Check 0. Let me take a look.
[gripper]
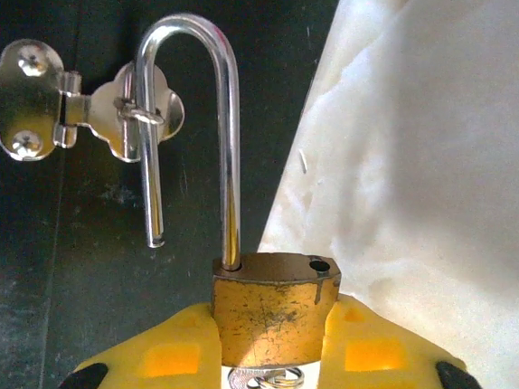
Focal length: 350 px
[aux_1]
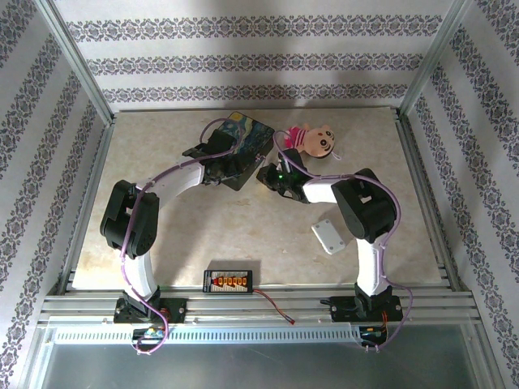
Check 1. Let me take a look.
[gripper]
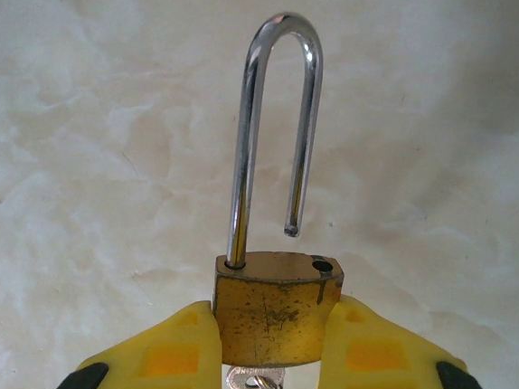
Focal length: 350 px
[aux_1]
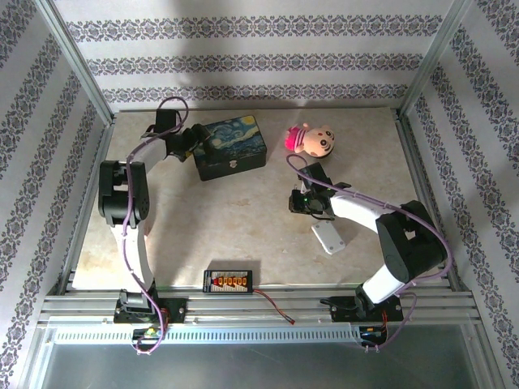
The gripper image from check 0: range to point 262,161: 0.119 m
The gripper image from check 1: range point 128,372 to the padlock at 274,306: 0.033 m
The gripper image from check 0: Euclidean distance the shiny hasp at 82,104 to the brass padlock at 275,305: 0.067 m
